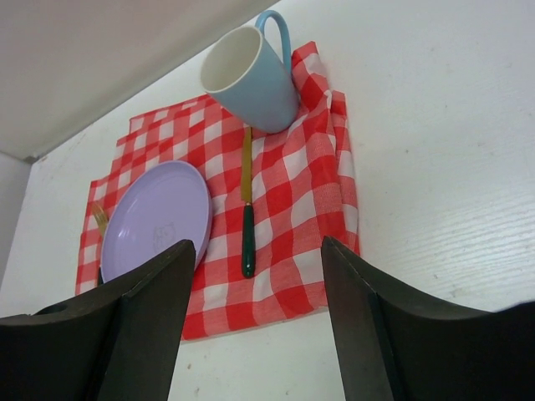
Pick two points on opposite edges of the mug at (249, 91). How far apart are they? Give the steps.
Actual size ≈ 10.6 cm
Edges: (240, 27), (255, 128)
Size in pixels = √((255 - 240)² + (128 - 27)²) = 102 px
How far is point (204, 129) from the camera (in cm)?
46.9
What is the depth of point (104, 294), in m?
0.085
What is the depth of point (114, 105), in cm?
68.0
